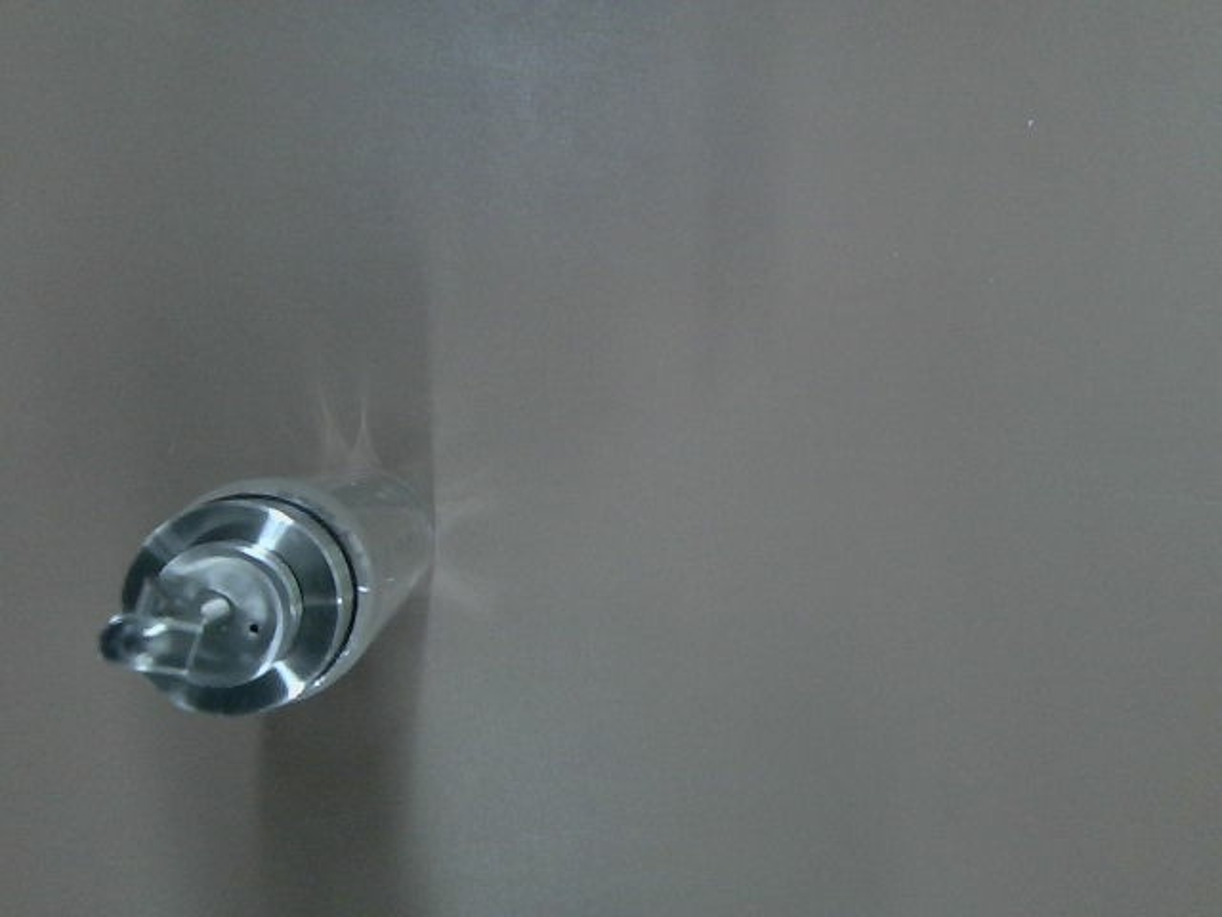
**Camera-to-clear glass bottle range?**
The clear glass bottle sits about 20.3 centimetres away.

